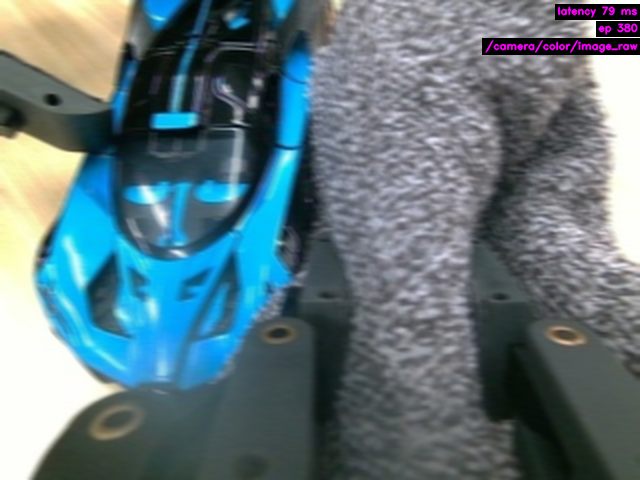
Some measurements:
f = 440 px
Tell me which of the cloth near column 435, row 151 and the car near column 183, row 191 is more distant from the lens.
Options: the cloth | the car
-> the car
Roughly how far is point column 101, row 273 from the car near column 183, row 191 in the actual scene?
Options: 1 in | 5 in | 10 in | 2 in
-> 1 in
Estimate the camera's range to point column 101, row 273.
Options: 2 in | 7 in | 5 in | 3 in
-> 5 in
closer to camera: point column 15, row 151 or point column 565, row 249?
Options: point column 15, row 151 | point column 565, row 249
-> point column 565, row 249
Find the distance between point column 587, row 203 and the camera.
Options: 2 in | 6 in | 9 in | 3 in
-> 3 in
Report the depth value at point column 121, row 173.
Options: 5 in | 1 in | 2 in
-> 5 in
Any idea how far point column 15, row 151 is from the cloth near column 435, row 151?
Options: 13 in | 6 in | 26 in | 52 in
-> 6 in
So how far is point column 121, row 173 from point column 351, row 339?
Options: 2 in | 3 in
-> 3 in
